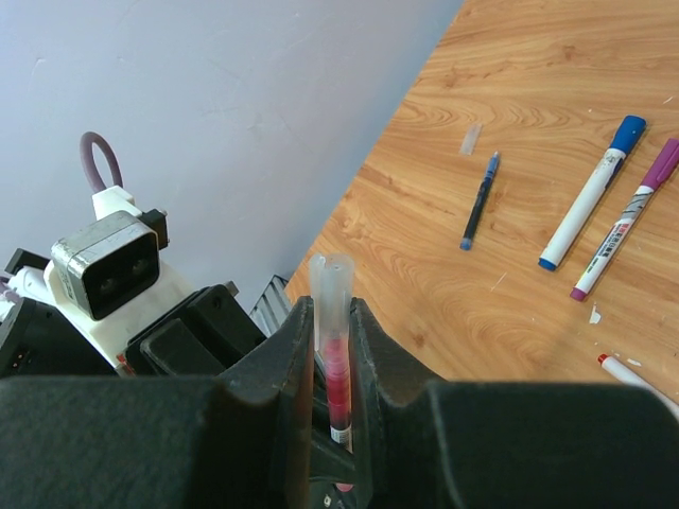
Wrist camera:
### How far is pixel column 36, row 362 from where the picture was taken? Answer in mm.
231 mm

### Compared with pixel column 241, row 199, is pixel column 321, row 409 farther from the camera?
nope

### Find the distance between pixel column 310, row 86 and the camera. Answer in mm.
698 mm

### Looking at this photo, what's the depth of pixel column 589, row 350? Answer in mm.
300 mm

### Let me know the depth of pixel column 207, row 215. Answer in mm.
718 mm

